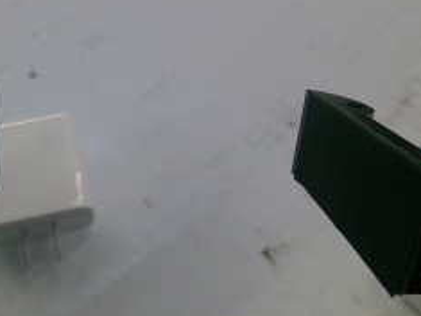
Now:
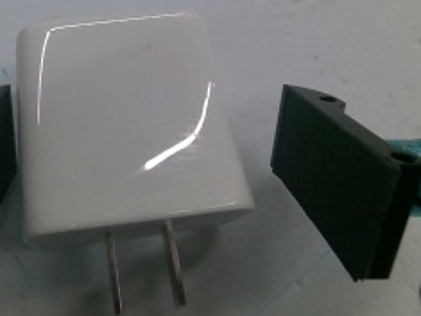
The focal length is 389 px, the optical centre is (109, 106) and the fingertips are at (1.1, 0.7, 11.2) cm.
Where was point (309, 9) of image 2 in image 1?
[150, 99]
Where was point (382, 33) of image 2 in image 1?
[192, 109]
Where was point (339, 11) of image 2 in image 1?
[168, 99]
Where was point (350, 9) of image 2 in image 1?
[174, 97]
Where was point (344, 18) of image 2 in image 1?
[171, 103]
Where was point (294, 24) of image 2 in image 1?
[142, 108]
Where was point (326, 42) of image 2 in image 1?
[160, 117]
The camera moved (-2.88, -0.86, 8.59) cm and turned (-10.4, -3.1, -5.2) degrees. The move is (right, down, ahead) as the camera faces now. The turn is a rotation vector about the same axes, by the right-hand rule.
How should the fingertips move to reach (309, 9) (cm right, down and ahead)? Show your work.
Same point in image 1: (150, 99)
Lens distortion: small
With the camera's turn undone = (150, 99) rotated by (10.4, 3.1, 5.2) degrees = (176, 32)
Parallax in x = 176 − 309 = -133 px
Pixels from centre = 176 − 109 = 67 px
Depth = (focal length × move right − pixels from centre × move ahead) ÷ parallax = (389 × (-2.88) − 67 × 8.59) ÷ (-133) = (-1120.32 − 575.53) ÷ (-133) = -1695.85 ÷ (-133) = 12.8 cm
Right of the camera = (x − centre x) × depth ÷ focal length = (309 − 109) × 12.8 ÷ 389 = 6.6 cm
Down from the camera = (y − centre y) × depth ÷ focal length = (9 − 106) × 12.8 ÷ 389 = -3.2 cm
From the fingertips = (right, down, depth) − fingertips = (6.6, -3.2, 12.8) − (1.1, 0.7, 11.2) = (5.5, -3.9, 1.6) cm
Would closing now pinch that exact spot? no
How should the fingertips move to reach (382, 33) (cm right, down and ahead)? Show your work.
Same point in image 1: (192, 109)
Lens distortion: small
With the camera's turn undone = (192, 109) rotated by (10.4, 3.1, 5.2) degrees = (218, 46)
Parallax in x = 218 − 382 = -164 px
Pixels from centre = 218 − 109 = 109 px
Depth = (focal length × move right − pixels from centre × move ahead) ÷ parallax = (389 × (-2.88) − 109 × 8.59) ÷ (-164) = (-1120.32 − 936.31) ÷ (-164) = -2056.63 ÷ (-164) = 12.5 cm
Right of the camera ≈ 8.9 cm
Down from the camera ≈ -2.4 cm
From the fingertips = (right, down, depth) − fingertips = (8.9, -2.4, 12.5) − (1.1, 0.7, 11.2) = (7.8, -3.1, 1.3) cm
Would closing now pinch that exact spot? no
